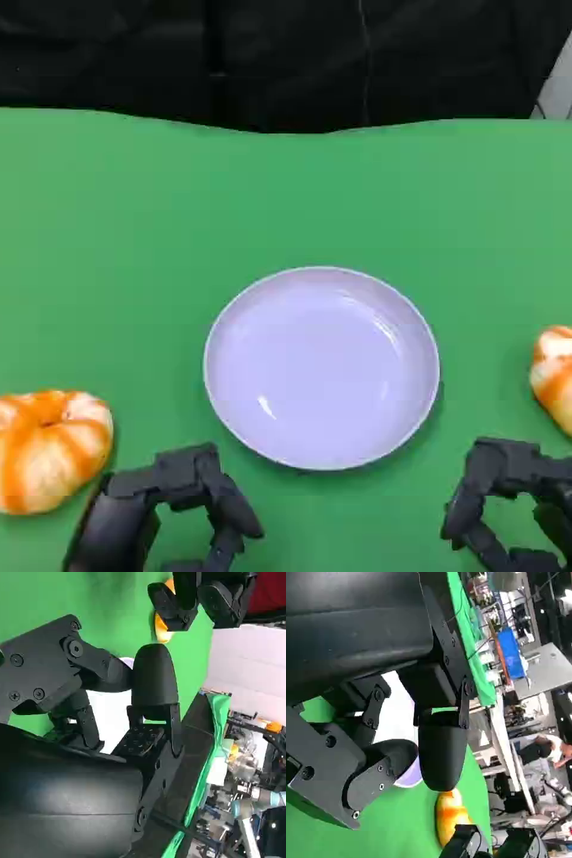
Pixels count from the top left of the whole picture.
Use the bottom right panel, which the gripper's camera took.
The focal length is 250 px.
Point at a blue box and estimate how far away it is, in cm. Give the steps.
Location: (510, 654)
Endpoints: (503, 628), (518, 678)
Span in pixels = sqrt((518 - 503)^2 + (678 - 628)^2) = 52 px
Physical span: about 25.1 cm
Depth = focal length * physical span / span in pixels = 250 * 25.1 / 52 = 120.7 cm
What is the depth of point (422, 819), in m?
0.352
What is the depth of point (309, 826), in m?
0.184
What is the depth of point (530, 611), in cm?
562.1
